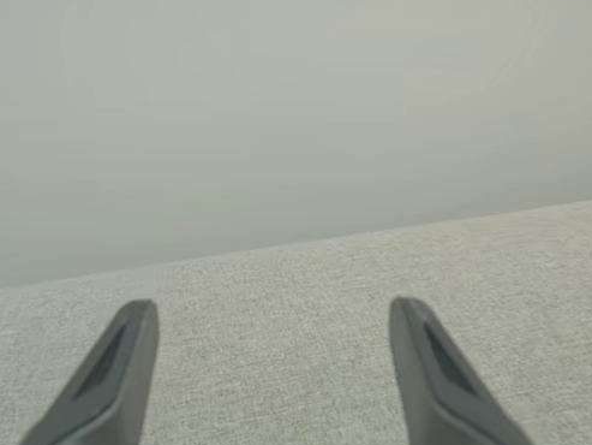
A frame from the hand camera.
The z-distance from the camera to the spot at (330, 221) is 0.634 m.
In the real scene, the spot at (97, 77) and the spot at (304, 29) are separated by 0.189 m, point to point.
The camera sees the spot at (97, 77) at a depth of 0.521 m.
Relative to the camera, the spot at (544, 220) sits at a depth of 0.415 m.
In camera coordinates, the spot at (304, 29) has a depth of 0.540 m.
